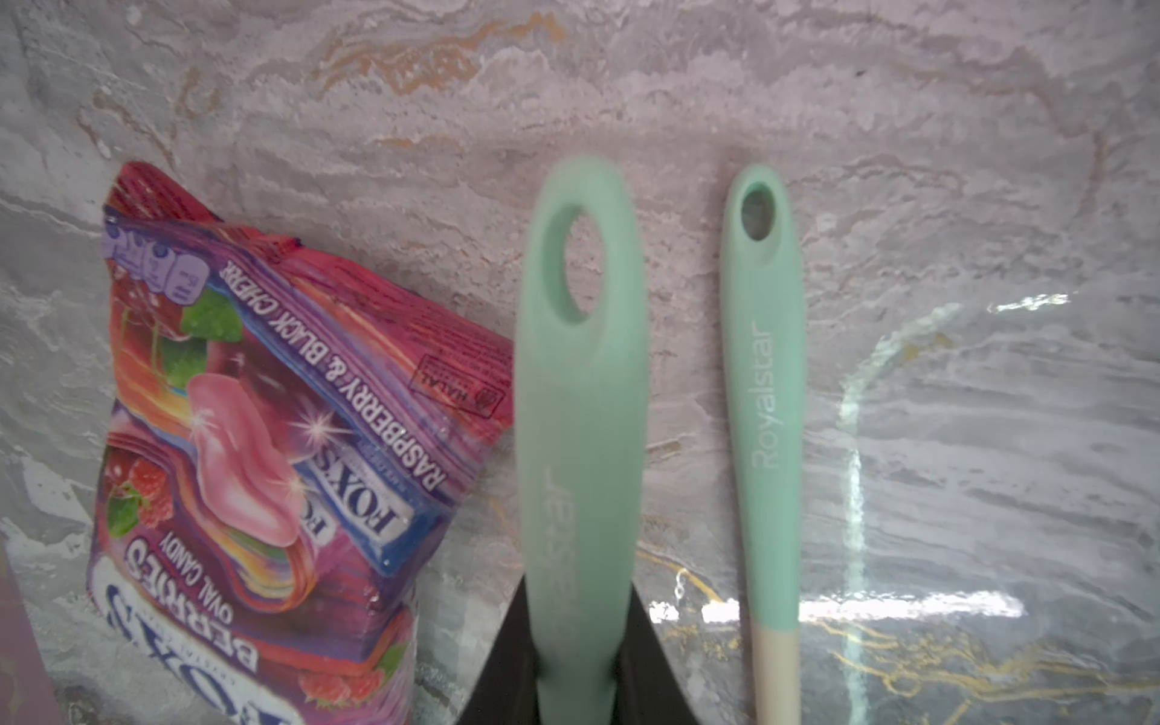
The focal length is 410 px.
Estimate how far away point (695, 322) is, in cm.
11.4
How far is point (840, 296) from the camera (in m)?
0.107
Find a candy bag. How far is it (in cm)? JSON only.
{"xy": [312, 409], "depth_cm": 9.3}
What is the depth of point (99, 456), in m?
0.157
